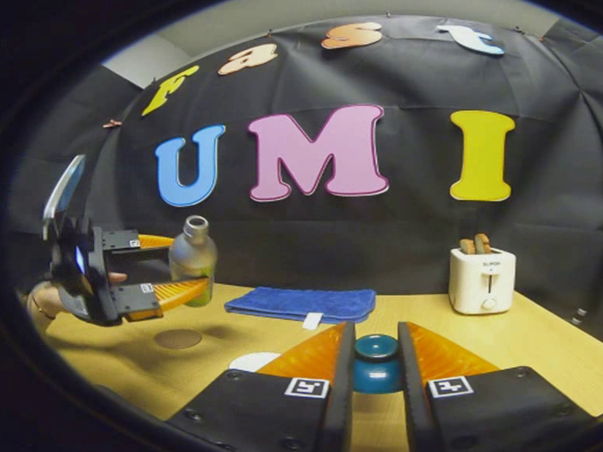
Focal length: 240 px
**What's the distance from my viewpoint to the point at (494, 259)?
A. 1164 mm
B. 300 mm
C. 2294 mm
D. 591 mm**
B. 300 mm

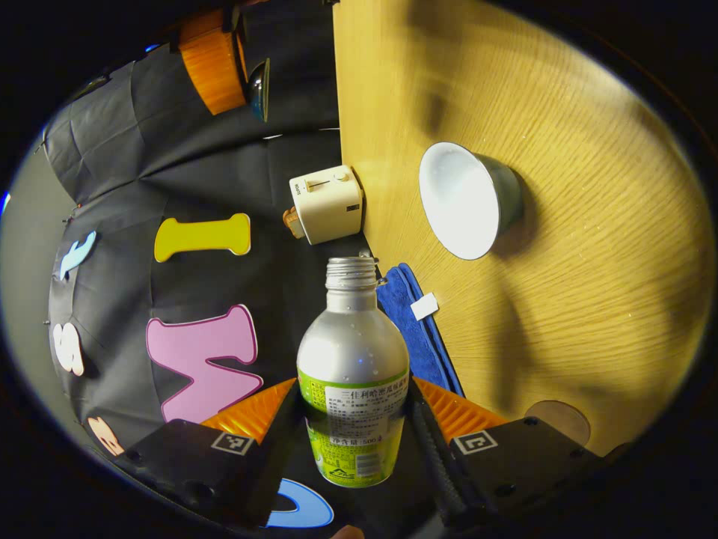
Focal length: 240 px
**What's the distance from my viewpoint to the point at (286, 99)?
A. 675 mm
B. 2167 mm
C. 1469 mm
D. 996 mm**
A. 675 mm

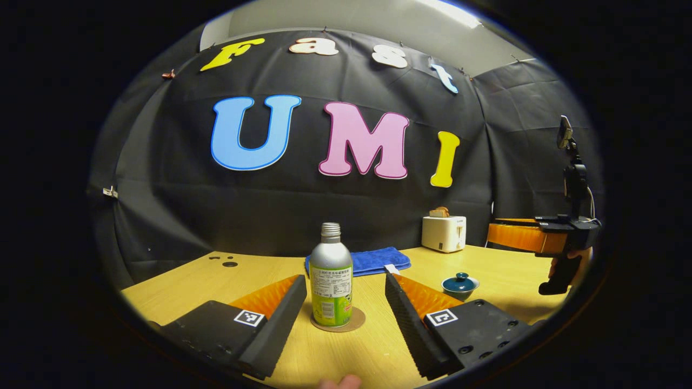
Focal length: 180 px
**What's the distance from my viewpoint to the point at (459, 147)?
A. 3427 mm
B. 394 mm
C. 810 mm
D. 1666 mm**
C. 810 mm

